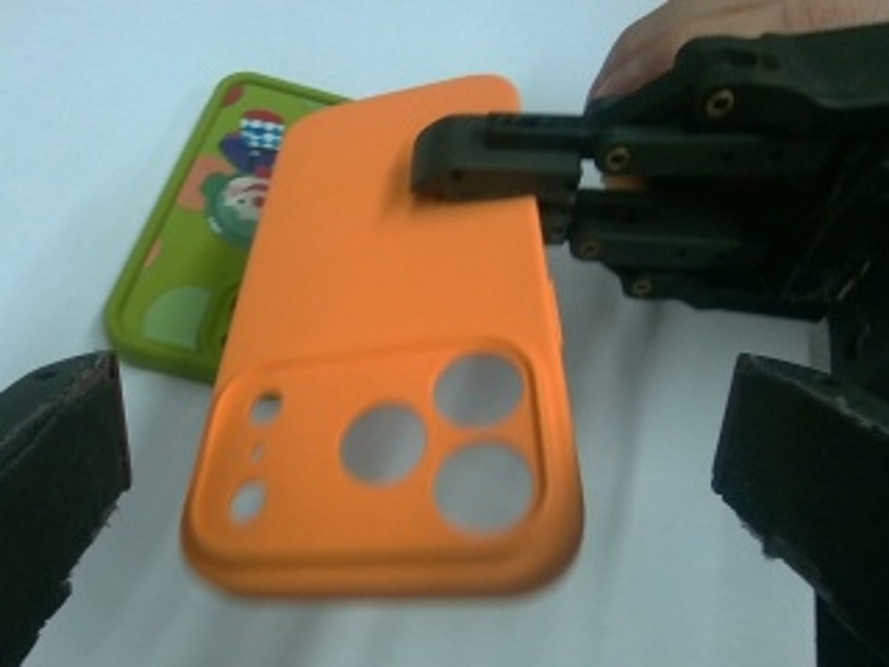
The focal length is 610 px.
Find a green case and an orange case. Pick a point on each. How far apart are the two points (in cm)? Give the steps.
Green case: at (173, 298), depth ≈ 21.6 cm
Orange case: at (398, 298), depth ≈ 12.9 cm
Gap across the image ≈ 7.6 cm
Depth gap = 21.6 - 12.9 = 8.7 cm
Total distance = sqrt(gap across the image^2 + depth gap^2) = sqrt(7.6^2 + 8.7^2) = 11.6 cm
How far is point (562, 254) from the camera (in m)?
0.274
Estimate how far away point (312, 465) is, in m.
0.109
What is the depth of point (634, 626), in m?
0.200
